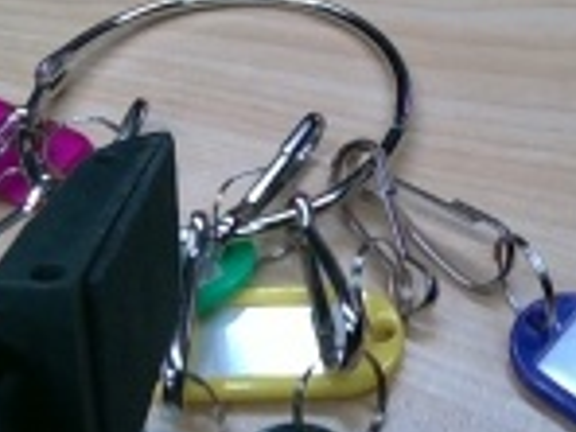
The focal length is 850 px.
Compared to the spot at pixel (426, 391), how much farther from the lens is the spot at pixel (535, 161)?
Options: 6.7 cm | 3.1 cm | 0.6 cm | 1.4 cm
3.1 cm
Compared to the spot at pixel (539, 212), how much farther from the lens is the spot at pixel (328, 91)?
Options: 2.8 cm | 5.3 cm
2.8 cm
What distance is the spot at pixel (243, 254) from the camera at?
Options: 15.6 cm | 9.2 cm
15.6 cm
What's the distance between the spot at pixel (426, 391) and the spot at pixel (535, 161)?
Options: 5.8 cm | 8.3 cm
5.8 cm
